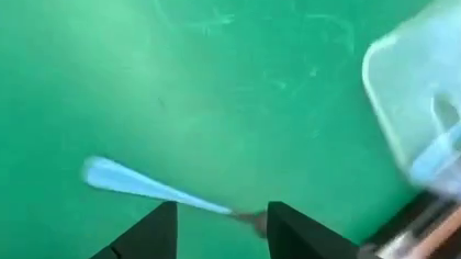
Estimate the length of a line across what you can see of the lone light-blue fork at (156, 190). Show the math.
True span ≈ 9.9 cm
Edge pixels: (84, 167), (226, 214)
Span in pixels = √((226 - 84)² + (214 - 167)²) = 150 px
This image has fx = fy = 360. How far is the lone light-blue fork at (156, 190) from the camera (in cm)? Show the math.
Depth = focal length · true span / span in pixels = 360 · 9.9 / 150 = 23.8 cm
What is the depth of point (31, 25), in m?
0.200
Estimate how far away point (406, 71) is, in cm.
27.5
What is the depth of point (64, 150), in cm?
21.1
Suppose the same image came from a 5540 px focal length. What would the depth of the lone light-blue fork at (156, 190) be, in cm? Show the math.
Depth = focal length · true span / span in pixels = 5540 · 9.9 / 150 = 365.6 cm
